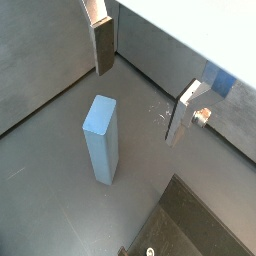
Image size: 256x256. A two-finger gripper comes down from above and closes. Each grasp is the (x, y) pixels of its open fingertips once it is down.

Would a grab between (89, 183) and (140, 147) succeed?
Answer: No

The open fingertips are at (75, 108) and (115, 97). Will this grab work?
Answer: No

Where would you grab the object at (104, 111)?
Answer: [[79, 143], [125, 128]]

